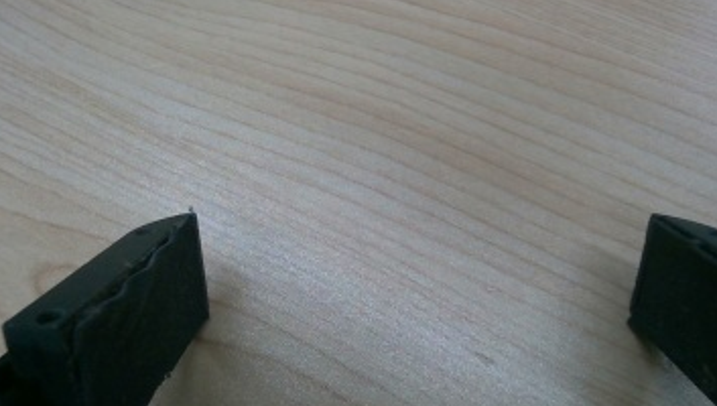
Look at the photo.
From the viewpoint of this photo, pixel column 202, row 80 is 127 mm away.
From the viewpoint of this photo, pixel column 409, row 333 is 93 mm away.
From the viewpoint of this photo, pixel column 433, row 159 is 112 mm away.
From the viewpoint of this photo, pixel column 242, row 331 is 96 mm away.
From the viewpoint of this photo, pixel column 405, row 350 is 92 mm away.
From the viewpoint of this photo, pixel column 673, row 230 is 71 mm away.
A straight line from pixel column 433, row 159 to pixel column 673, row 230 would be 55 mm long.
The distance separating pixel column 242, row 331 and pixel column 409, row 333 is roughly 36 mm.
